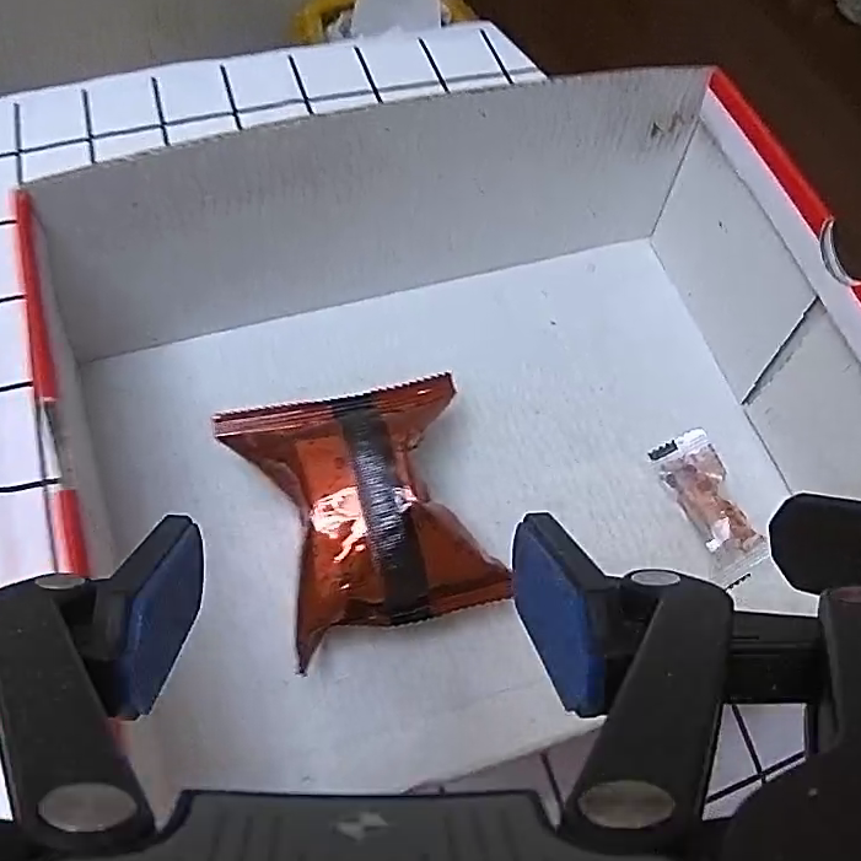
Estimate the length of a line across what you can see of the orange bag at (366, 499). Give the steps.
Real size ≈ 8.2 cm
Edge pixels: (330, 399), (411, 622)
Size in the image = √((411 − 330)² + (622 − 399)²) = 237 px
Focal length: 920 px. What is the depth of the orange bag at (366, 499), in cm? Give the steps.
Distance from the camera = focal length × real size / size in the image = 920 × 8.2 / 237 = 31.8 cm
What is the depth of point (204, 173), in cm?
31.5
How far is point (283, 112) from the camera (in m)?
0.473
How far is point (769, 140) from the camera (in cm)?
32.8
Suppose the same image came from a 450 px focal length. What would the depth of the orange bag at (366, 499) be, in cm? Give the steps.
Distance from the camera = focal length × real size / size in the image = 450 × 8.2 / 237 = 15.6 cm
